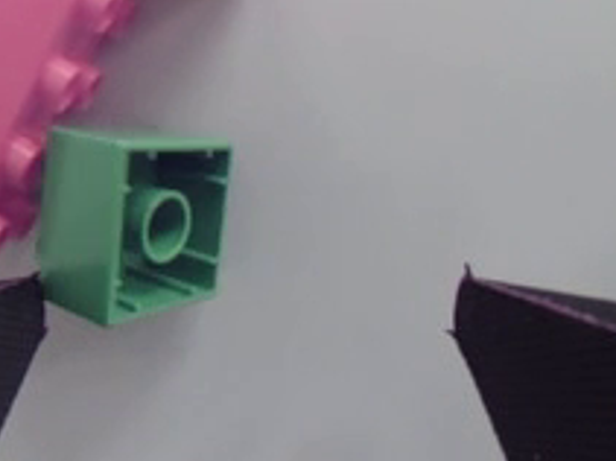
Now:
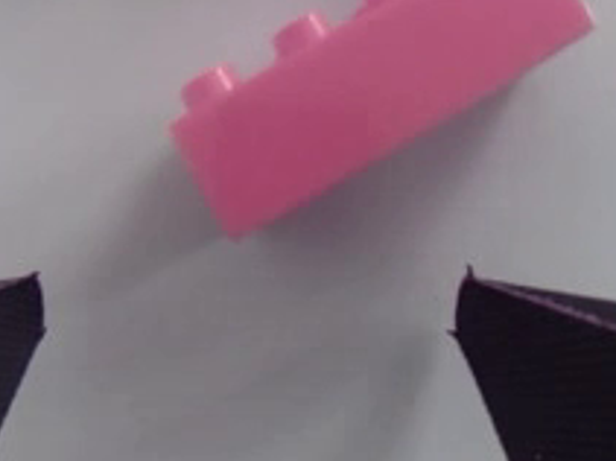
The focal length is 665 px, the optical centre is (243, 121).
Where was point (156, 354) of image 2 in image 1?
out of view
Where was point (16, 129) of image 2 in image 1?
out of view
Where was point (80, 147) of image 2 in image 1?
out of view
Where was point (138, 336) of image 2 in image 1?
out of view
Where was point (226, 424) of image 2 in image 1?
out of view
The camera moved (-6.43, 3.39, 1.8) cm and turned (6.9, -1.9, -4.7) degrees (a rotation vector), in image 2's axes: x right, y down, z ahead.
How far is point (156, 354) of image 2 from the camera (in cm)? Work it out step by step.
In image 1: out of view, so can't triangulate
Estimated depth ≈ 12.0 cm
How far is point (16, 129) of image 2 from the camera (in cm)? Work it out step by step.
In image 1: out of view, so can't triangulate
Estimated depth ≈ 12.5 cm
